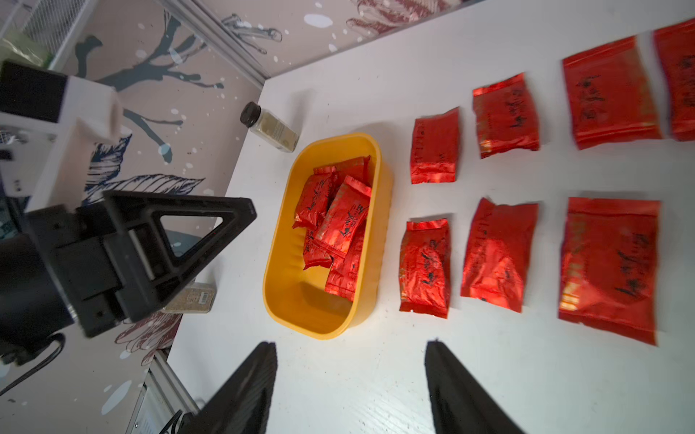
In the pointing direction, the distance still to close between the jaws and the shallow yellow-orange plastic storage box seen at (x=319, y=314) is 0.184 m.
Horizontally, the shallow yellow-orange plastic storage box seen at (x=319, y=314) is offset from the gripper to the left.
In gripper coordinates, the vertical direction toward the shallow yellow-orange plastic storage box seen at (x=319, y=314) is down.
